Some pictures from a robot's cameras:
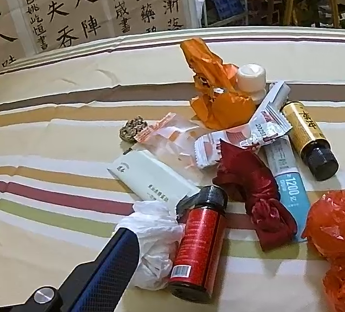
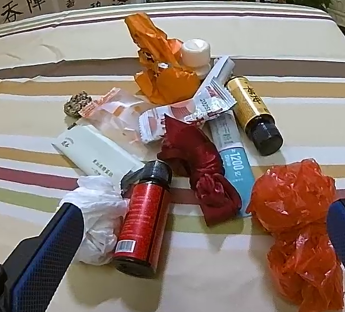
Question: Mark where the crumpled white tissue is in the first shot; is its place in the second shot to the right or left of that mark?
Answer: left

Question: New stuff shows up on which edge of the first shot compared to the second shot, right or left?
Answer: left

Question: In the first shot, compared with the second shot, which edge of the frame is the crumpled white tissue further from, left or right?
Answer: left

